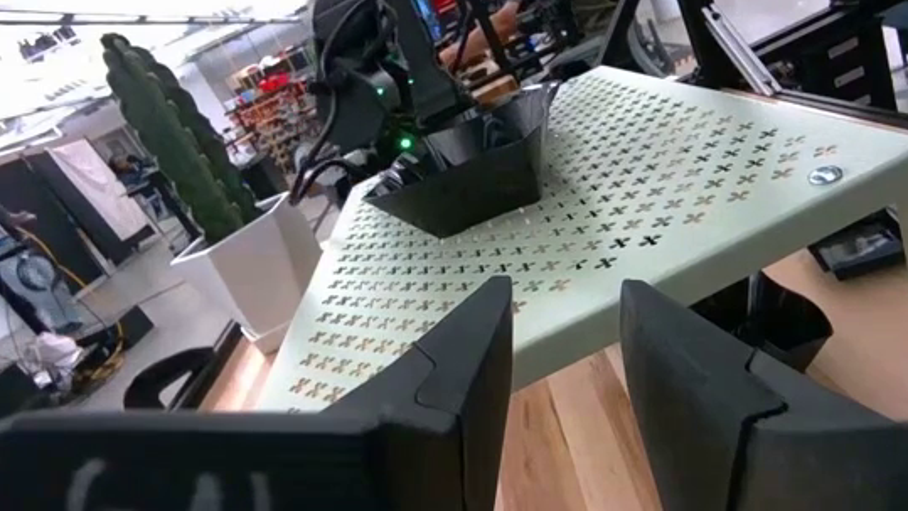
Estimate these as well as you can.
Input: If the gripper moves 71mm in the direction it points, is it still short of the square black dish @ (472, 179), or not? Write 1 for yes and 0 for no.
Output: 1
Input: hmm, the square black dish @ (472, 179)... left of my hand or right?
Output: left
